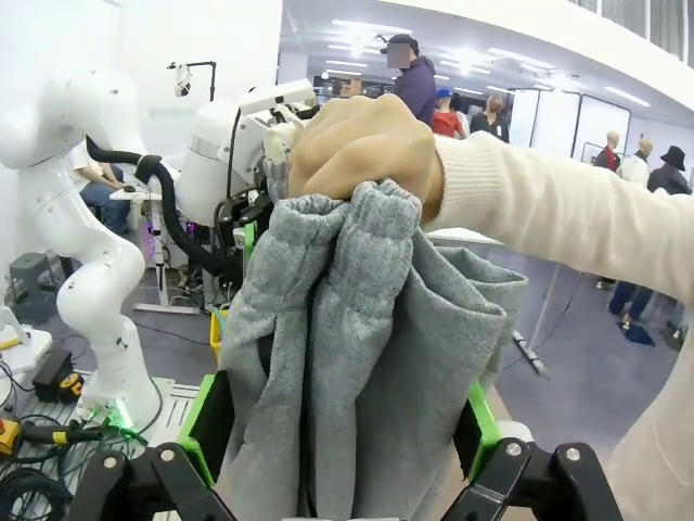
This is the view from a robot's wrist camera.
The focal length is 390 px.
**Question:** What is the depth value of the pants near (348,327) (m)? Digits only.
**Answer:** 0.11

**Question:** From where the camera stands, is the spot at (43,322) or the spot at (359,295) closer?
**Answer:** spot at (359,295)

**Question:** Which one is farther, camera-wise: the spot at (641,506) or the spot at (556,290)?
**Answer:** spot at (556,290)

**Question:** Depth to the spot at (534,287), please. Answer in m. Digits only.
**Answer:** 3.38

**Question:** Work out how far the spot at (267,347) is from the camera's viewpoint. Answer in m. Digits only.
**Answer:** 0.12

